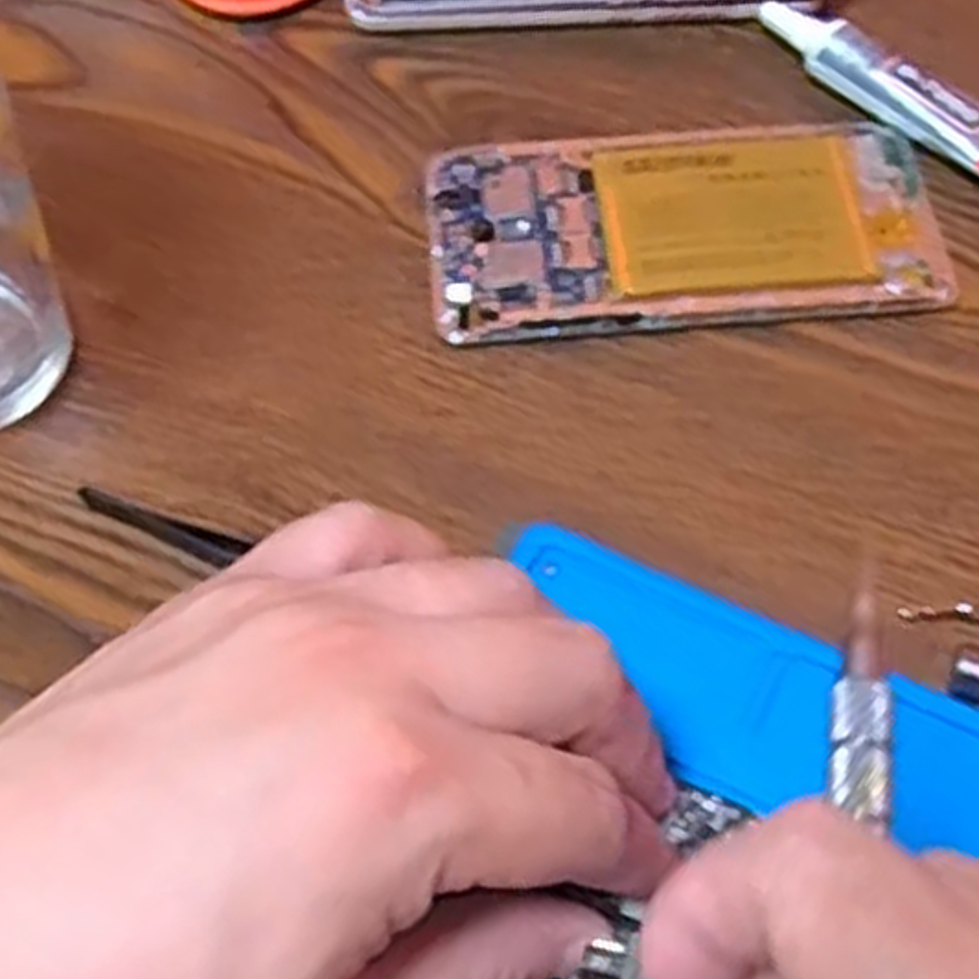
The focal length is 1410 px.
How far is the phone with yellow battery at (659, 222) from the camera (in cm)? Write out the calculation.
Opposite edges: (428, 249), (934, 211)
Physical span: about 14.3 cm
Span in the image = sqrt((934 - 428)^2 + (249 - 211)^2) = 507 px
Distance = focal length * physical span / span in the image = 1410 * 14.3 / 507 = 39.8 cm
